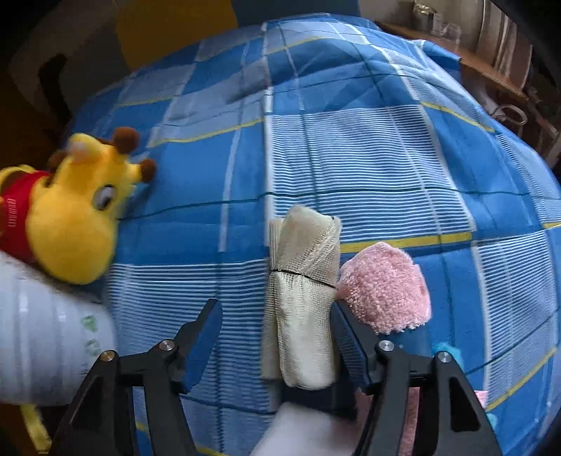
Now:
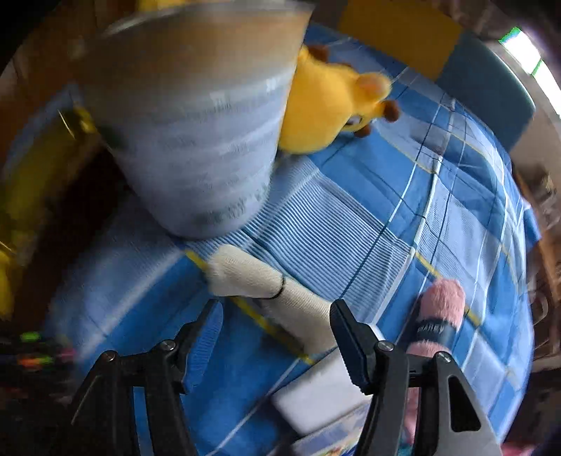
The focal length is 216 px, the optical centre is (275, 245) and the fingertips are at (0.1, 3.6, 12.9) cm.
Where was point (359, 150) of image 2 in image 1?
[158, 195]
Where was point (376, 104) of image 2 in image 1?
[105, 157]
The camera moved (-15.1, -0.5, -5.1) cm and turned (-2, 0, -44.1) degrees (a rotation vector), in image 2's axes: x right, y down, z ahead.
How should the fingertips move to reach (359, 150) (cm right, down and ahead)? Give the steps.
Match in image 1: (158, 195)
Lens distortion: too large to triangulate
Estimated depth ≈ 23.9 cm
Right of the camera ≈ 10.5 cm
Down from the camera ≈ -11.9 cm
From the fingertips = (right, down, depth) - fingertips = (10.5, -11.9, 23.9) - (0.1, 3.6, 12.9) = (10.4, -15.5, 11.0) cm
If I closed now, would that point be between the fingertips? no
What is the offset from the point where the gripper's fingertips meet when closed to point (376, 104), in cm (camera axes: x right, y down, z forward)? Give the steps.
Match in image 1: (105, 157)
Lens distortion: too large to triangulate
Estimated depth ≈ 17.0 cm
Right of the camera ≈ 10.4 cm
Down from the camera ≈ -14.5 cm
From the fingertips = (right, down, depth) - fingertips = (10.4, -14.5, 17.0) - (0.1, 3.6, 12.9) = (10.3, -18.1, 4.1) cm
If I closed now, would that point be between the fingertips? no
